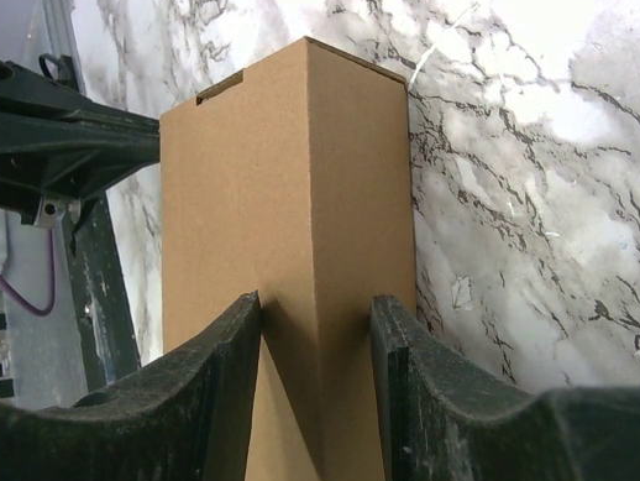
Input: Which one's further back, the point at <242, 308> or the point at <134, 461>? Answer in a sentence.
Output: The point at <242, 308> is further.
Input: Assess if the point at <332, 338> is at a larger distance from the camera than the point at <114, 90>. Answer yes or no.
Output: no
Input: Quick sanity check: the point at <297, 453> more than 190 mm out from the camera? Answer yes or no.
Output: no
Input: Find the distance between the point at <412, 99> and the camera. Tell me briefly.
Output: Somewhere near 175 mm.
